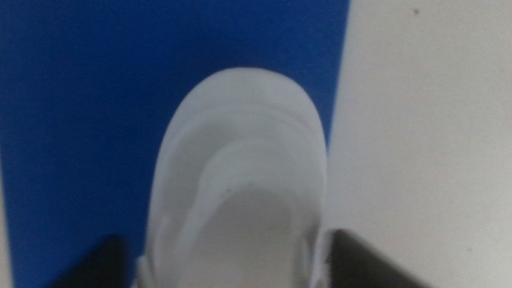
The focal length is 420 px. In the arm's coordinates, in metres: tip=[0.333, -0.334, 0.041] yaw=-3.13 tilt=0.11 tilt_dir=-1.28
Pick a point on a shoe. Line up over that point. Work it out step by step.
Shoe: at (239, 168)
Where the gripper would land: (229, 262)
Gap right in the picture ≈ 0.003 m
Gap up in the picture ≈ 0.027 m
Picture right, in the arm's axes = (cos(yaw), sin(yaw)) = (cos(-3.13), sin(-3.13)) = (-1.000, -0.012)
Picture up, in the arm's axes = (-sin(yaw), cos(yaw)) = (0.012, -1.000)
Move = gap right × picture right + gap up × picture up = 0.003 × (-1.000, -0.012) + 0.027 × (0.012, -1.000) = (-0.003, -0.027) m
Target = tip + move = (0.333, -0.334) + (-0.003, -0.027) = (0.330, -0.361) m
Length of the move = √((-0.003)² + (-0.027)²) = 0.027 m
Lined up to begin with (within 0.02 m)? 0.027 ≥ 0.02, so no
